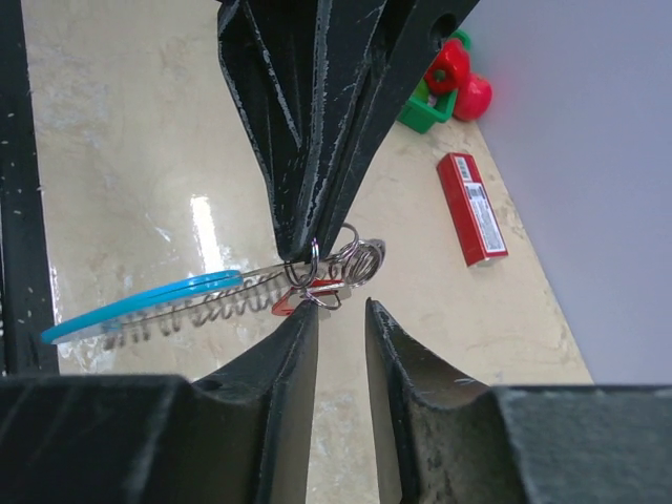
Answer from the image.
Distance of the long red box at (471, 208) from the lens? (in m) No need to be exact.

0.64 m.

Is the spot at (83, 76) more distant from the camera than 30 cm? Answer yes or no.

Yes.

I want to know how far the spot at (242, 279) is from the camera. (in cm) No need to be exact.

15 cm.

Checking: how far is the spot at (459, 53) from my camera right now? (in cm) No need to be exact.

66 cm.

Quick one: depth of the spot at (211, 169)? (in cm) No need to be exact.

55 cm.

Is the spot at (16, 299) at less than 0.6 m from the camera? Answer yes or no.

Yes.

